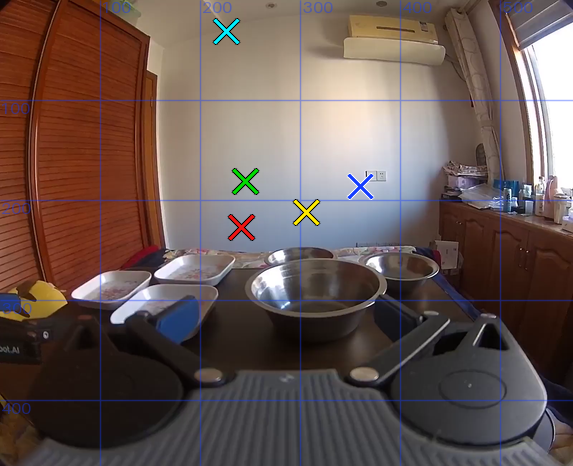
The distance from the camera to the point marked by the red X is 2.2 m.
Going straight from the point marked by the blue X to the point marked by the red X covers 1.0 m.
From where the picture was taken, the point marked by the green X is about 2.1 m away.
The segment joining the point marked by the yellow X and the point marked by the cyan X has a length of 1.9 m.
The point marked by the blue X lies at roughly 2.0 m from the camera.
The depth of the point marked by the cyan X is 1.9 m.
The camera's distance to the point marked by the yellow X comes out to 2.1 m.
